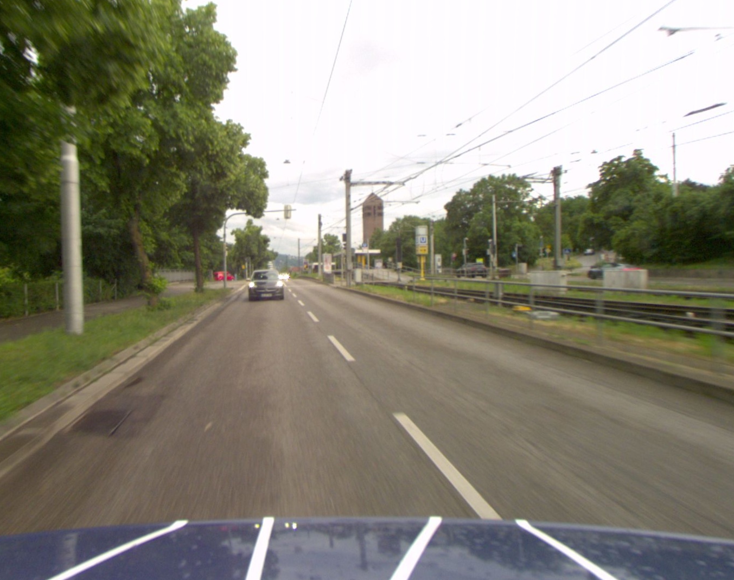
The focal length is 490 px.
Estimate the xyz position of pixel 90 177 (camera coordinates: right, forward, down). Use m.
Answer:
(-7.48, 11.99, -3.03)

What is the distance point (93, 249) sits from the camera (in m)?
22.7

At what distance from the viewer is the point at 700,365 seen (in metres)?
8.15

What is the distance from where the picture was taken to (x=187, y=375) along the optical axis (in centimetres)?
763

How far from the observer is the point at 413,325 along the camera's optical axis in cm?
1373

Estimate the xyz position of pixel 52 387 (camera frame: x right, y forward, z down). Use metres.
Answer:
(-3.96, 5.60, 1.24)

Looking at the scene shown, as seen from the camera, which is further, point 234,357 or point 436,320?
point 436,320

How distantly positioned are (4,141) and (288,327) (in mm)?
9068

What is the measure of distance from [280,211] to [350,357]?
2688cm

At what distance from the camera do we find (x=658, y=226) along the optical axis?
43.2 metres

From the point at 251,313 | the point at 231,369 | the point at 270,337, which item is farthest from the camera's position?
the point at 251,313

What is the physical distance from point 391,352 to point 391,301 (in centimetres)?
1049

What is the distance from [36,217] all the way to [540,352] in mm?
15389

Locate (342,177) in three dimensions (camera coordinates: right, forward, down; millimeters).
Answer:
(-1998, 33761, -7690)

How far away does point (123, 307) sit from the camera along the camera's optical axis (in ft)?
61.7

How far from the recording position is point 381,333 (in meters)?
12.2

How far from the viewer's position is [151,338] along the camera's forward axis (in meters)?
10.2

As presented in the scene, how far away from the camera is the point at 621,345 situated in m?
9.54

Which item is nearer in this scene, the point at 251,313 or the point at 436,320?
the point at 436,320

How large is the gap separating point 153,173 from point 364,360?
404 inches

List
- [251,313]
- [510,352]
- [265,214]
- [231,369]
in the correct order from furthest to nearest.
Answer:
[265,214], [251,313], [510,352], [231,369]

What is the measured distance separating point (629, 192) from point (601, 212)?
148 inches
